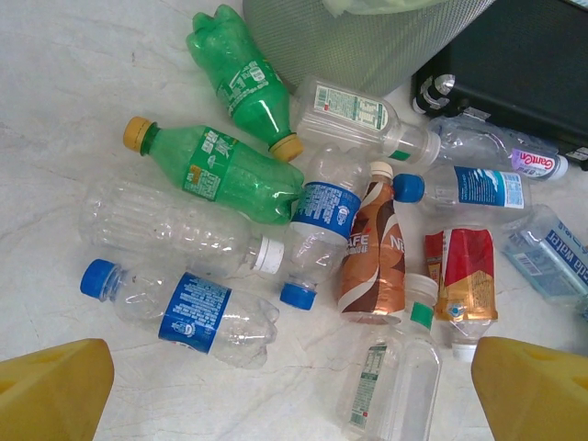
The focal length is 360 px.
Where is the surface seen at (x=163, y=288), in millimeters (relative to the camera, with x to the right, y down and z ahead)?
(-96, 51, 277)

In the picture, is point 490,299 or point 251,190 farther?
point 490,299

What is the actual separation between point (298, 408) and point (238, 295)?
12.8cm

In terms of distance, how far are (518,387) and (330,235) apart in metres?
0.243

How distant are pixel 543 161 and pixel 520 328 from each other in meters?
0.196

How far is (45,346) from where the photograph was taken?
0.290 meters

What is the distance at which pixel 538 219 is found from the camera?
39.2 cm

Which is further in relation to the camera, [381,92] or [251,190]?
[381,92]

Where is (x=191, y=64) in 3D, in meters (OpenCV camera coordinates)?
(-0.103, -0.166, 0.380)

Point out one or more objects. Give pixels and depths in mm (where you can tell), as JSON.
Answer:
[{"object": "bin", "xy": [367, 37], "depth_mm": 294}, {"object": "clear blue-labelled bottle", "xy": [188, 308]}, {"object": "brown bottle", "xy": [372, 253], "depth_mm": 326}]

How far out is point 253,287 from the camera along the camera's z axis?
13.57 inches

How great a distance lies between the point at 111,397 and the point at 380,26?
1.212 ft

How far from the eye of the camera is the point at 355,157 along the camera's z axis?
1.144 feet

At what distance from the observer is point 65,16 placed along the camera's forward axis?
0.356 meters

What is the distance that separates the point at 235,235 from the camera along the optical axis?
304 millimetres

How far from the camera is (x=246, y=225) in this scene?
316mm

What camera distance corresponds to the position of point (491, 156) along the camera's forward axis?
402 mm

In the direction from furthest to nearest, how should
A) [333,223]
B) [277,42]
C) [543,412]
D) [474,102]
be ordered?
[474,102]
[277,42]
[333,223]
[543,412]
